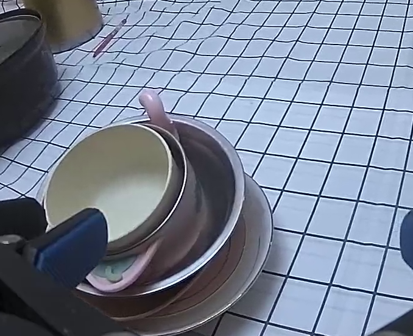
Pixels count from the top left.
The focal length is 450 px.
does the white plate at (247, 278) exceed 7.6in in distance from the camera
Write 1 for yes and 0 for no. 1
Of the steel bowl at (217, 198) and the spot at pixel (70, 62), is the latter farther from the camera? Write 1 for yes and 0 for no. 1
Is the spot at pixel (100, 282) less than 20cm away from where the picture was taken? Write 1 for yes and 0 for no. 0
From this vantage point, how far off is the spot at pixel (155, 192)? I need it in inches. In this image, the depth of the spot at pixel (155, 192) is roughly 13.8in.
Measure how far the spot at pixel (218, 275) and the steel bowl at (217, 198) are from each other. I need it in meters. The 3D distance between the spot at pixel (218, 275) and the steel bowl at (217, 198) comes to 0.060m.
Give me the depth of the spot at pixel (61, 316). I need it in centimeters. The spot at pixel (61, 316) sits 6.7cm from the camera.
